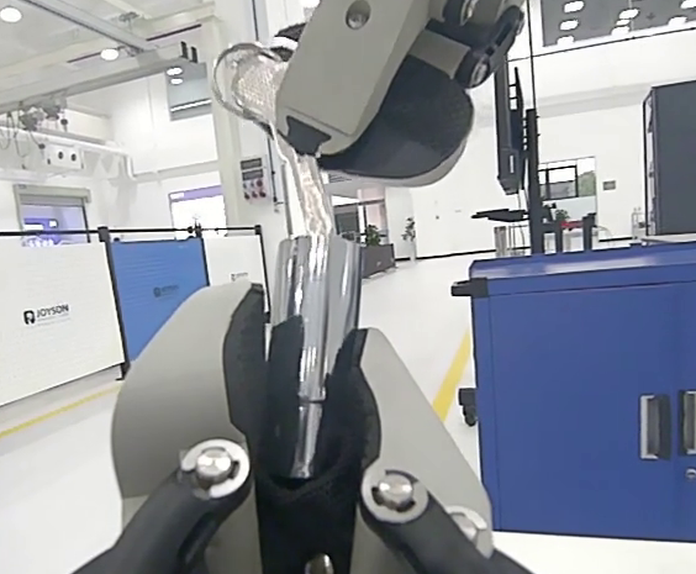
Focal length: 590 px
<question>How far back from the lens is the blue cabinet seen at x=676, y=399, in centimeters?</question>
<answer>98.1cm</answer>
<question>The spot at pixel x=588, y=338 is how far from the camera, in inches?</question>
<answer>39.7in</answer>
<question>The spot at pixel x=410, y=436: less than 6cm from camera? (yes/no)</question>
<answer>no</answer>
